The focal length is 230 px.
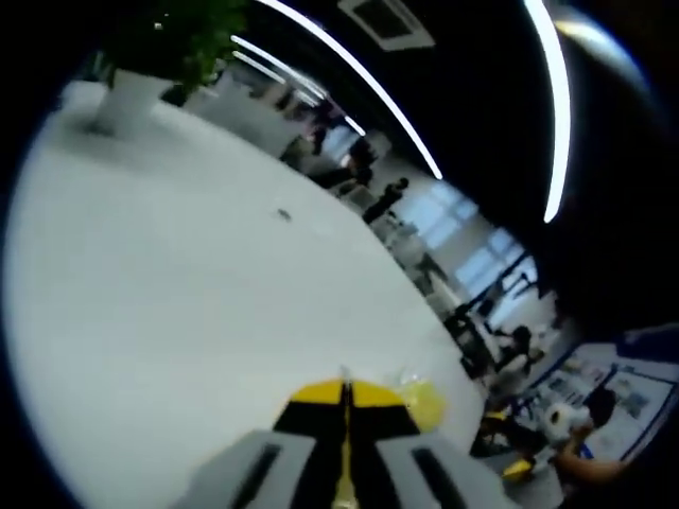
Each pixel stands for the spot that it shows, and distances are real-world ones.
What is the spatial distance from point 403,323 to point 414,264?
14.212 feet

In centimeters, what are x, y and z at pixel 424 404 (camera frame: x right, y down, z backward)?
(9.8, 16.8, -24.3)

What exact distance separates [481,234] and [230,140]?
4.86 metres

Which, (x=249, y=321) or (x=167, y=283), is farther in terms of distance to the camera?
(x=249, y=321)

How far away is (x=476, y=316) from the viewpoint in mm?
878

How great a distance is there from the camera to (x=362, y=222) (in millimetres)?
1135

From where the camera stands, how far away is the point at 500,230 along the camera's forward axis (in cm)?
391.8

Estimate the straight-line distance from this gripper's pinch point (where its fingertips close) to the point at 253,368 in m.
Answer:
0.10

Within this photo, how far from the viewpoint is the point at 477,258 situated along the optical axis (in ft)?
13.45

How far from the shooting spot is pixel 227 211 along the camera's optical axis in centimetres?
30.4

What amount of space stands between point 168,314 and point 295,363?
134mm

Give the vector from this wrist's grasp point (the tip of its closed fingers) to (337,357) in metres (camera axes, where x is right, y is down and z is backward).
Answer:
(-0.012, 0.052, -0.140)

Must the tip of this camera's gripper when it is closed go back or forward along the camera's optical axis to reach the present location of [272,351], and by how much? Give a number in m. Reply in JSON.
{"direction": "forward", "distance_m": 0.076}

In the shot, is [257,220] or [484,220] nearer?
[257,220]

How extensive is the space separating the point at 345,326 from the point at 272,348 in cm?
14.4

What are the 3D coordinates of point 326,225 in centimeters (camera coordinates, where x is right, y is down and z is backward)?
(-6.7, -14.7, -63.5)

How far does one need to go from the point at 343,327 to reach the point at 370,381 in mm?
90

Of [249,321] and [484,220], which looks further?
[484,220]

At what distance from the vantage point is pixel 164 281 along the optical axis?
0.496 ft

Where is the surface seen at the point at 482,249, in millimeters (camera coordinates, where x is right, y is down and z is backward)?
(2813, -550, -4085)

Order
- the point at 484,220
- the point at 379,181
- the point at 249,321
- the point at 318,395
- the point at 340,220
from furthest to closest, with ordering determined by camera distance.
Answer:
the point at 379,181 → the point at 484,220 → the point at 340,220 → the point at 249,321 → the point at 318,395

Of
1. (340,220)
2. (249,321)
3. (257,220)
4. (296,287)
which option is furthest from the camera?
(340,220)

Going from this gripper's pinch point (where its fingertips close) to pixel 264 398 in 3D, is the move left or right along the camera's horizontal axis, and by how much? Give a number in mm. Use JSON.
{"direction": "left", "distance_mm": 68}

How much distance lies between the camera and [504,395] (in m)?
1.18

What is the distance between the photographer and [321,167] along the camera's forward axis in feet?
7.13

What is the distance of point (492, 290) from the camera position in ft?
2.78

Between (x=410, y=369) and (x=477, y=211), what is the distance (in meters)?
5.06
